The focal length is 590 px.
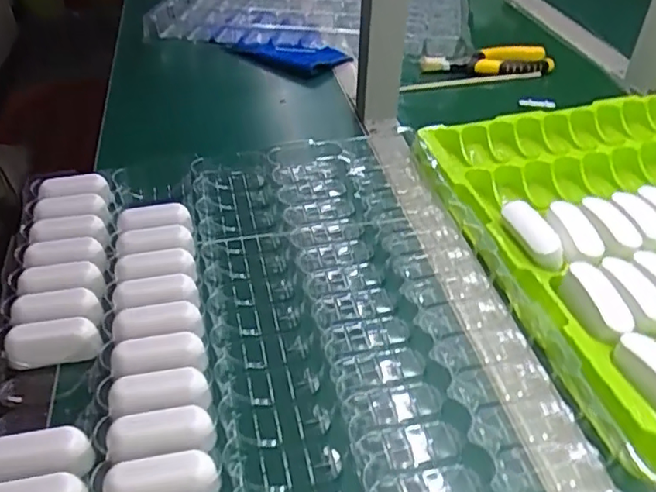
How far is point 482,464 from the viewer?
1.176 feet

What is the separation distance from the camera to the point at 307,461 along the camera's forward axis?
0.359 meters

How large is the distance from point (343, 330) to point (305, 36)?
0.526 meters

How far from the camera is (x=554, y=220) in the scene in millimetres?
498

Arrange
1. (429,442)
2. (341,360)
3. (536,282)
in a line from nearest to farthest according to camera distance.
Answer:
(429,442) → (341,360) → (536,282)

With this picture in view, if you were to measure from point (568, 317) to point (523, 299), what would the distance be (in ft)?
0.108

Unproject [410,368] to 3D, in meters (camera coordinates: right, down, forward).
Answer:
(0.057, 0.085, 0.416)

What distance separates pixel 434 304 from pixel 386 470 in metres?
0.142

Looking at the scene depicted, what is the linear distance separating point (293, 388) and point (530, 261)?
213 millimetres

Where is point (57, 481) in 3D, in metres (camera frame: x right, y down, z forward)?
(-0.151, 0.132, 0.318)

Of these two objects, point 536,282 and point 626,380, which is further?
point 536,282

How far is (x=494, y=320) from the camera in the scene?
1.468ft

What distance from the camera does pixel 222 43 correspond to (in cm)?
83.3

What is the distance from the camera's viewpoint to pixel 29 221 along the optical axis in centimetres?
49.2

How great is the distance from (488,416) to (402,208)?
0.223 m

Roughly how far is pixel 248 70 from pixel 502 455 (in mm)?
649

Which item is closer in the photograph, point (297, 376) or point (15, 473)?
point (15, 473)

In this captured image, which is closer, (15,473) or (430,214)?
(15,473)

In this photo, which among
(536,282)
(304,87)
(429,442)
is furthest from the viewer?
(304,87)

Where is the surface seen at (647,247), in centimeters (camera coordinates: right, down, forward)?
(24.7, 0.1, 47.9)

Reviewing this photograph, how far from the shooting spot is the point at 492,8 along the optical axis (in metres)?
1.142

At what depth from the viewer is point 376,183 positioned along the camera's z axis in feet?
1.881

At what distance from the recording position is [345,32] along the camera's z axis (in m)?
0.838
